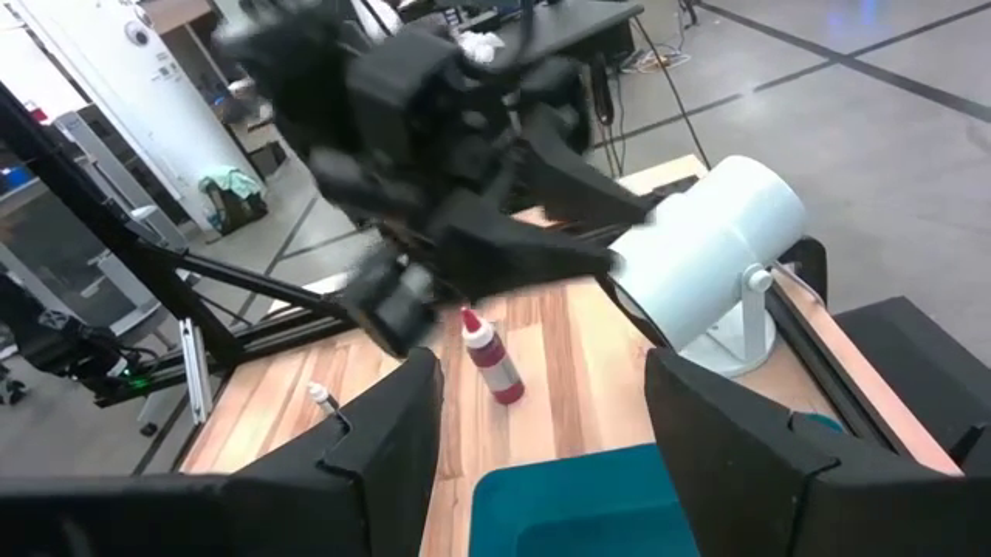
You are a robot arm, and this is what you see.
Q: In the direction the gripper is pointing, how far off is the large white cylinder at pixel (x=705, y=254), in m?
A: 0.268
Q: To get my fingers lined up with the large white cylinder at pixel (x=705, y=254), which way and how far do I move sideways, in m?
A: right: 0.148
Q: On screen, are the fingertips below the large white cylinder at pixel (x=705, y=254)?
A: yes
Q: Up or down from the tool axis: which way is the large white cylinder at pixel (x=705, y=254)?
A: down
